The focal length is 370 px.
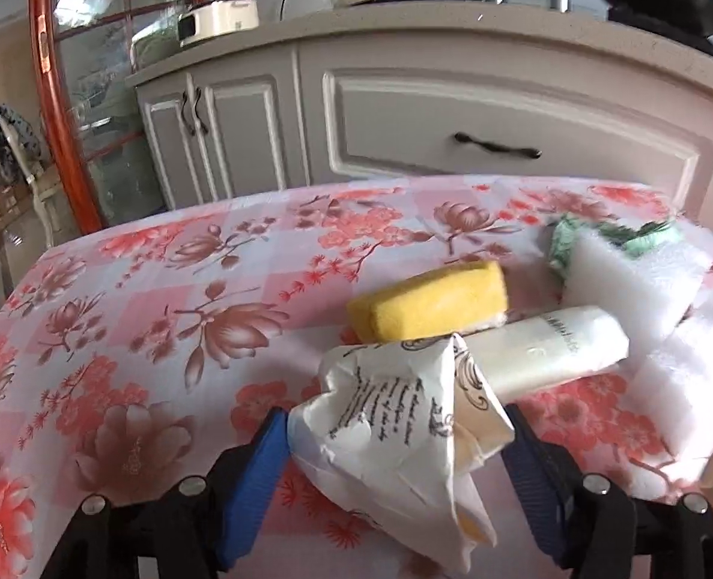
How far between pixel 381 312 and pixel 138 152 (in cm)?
151.9

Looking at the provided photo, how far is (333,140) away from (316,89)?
0.341ft

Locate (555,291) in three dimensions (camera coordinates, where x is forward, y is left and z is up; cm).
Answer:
(20.7, -12.3, 0.1)

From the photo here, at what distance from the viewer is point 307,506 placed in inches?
4.87

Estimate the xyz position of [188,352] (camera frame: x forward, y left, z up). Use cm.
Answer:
(19.4, 9.6, -3.4)

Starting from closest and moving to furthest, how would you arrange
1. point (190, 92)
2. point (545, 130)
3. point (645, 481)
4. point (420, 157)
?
point (645, 481) < point (545, 130) < point (420, 157) < point (190, 92)

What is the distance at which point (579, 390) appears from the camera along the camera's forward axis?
0.149 meters

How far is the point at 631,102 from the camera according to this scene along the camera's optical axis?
31.7 centimetres

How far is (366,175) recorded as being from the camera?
644 millimetres

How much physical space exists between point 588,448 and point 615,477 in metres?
0.019

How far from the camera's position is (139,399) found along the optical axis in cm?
17.0

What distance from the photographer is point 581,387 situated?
15.0 centimetres

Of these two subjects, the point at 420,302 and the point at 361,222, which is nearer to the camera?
the point at 420,302

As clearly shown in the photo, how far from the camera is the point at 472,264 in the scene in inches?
6.59

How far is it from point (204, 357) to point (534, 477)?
172mm

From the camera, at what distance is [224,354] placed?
190 mm

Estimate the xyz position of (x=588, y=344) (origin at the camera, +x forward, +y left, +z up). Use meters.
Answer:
(0.136, -0.100, -0.023)

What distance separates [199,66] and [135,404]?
84.5cm

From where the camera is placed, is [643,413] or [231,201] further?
[231,201]

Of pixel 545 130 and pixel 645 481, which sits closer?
pixel 645 481

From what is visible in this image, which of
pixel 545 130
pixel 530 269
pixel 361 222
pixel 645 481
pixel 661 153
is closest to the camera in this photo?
pixel 645 481

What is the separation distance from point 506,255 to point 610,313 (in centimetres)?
9.8

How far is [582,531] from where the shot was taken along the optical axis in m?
0.054
